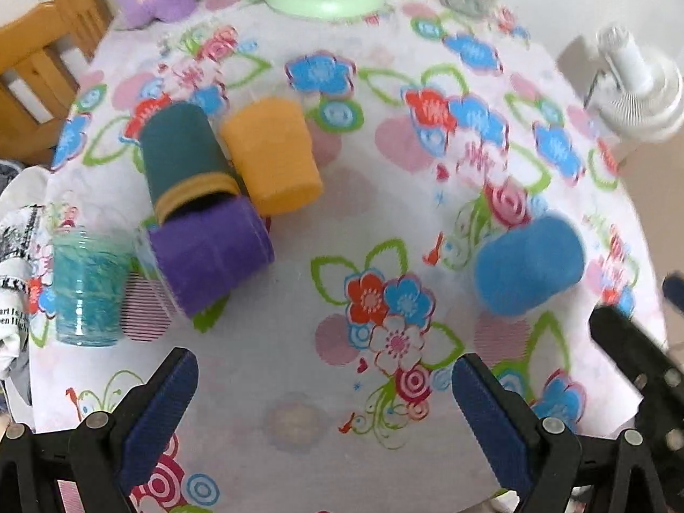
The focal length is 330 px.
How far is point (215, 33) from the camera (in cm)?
34.0
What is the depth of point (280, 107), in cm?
21.8
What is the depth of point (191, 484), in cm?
19.4
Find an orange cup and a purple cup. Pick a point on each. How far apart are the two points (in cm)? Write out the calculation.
Orange cup: at (266, 138), depth: about 21.4 cm
Purple cup: at (207, 251), depth: about 18.9 cm
Offset in the image plane: about 8.5 cm
Depth offset = 21.4 - 18.9 = 2.5 cm
Straight-line distance = sqrt(offset in the image plane^2 + depth offset^2) = sqrt(8.5^2 + 2.5^2) = 8.9 cm
